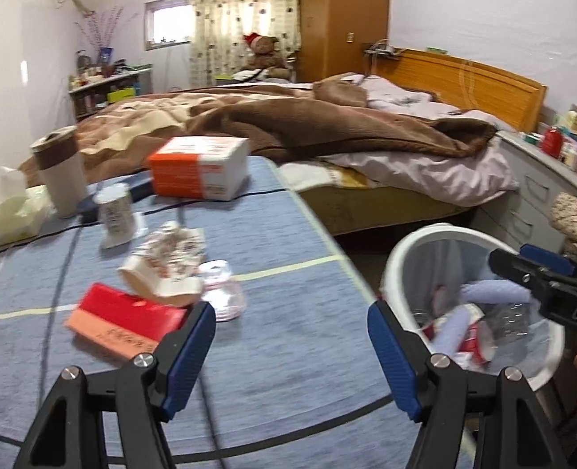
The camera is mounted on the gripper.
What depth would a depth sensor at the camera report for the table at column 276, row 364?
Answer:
The camera's distance to the table at column 276, row 364 comes out to 7.5 inches.
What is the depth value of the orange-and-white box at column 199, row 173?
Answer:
Seen from the camera, the orange-and-white box at column 199, row 173 lies at a depth of 13.8 inches.
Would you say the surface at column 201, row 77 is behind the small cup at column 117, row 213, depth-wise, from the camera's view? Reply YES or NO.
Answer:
YES
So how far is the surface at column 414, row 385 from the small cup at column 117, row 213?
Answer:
Measured point to point, the surface at column 414, row 385 and the small cup at column 117, row 213 are 12.8 inches apart.
